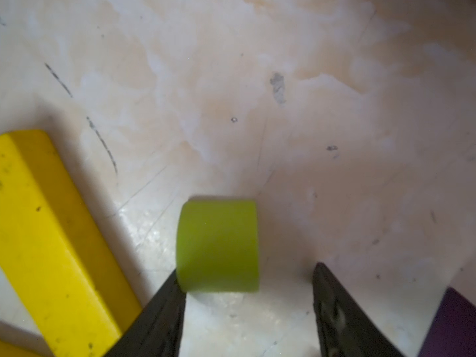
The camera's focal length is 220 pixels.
Input: Taking the yellow block at 10,181 as the fixed target, in which direction, right or left, must the lime-green block at 216,236 travel within the frame?
Output: Left
Input: To put the yellow block at 10,181 at the lime-green block at 216,236, which way in the frame must it move? Answer with up or down.
Output: Down
